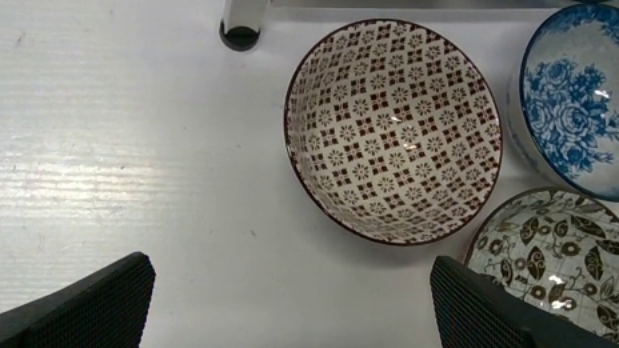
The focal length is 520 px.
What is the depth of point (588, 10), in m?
0.303
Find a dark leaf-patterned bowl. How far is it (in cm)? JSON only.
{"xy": [566, 260], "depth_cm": 31.7}
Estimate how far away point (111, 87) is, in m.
0.289
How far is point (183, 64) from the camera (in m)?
0.299
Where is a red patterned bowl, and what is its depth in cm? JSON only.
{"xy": [392, 131], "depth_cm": 30.6}
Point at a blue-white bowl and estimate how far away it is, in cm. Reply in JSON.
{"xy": [603, 100], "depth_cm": 34.1}
